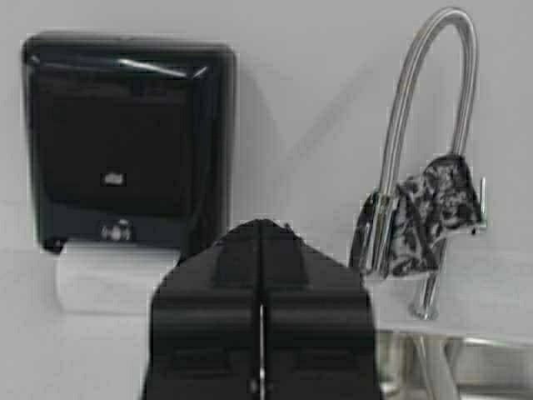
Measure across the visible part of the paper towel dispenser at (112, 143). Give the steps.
Real span ≈ 29.6 cm
Edges: (29, 141), (229, 147)
Apparent span = √((229 - 29)² + (147 - 141)²) = 200 px
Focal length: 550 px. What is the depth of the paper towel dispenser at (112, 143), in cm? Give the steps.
Distance from the camera = focal length · real span / apparent span = 550 · 29.6 / 200 = 81.4 cm
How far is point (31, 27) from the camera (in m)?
0.914
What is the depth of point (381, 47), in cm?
87.4
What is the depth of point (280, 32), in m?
0.882
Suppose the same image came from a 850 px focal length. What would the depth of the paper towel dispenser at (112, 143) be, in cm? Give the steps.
Distance from the camera = focal length · real span / apparent span = 850 · 29.6 / 200 = 125.8 cm
